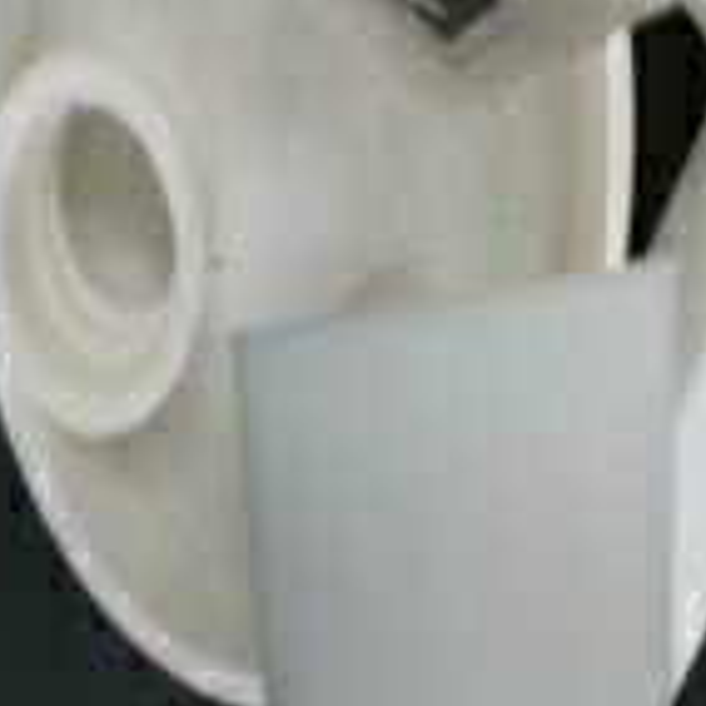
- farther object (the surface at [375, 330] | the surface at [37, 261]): surface at [37, 261]
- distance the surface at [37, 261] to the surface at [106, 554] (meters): 0.030
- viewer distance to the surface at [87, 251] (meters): 0.142
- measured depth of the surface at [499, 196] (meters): 0.144
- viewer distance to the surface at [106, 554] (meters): 0.135
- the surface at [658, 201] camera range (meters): 0.153
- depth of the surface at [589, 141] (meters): 0.130
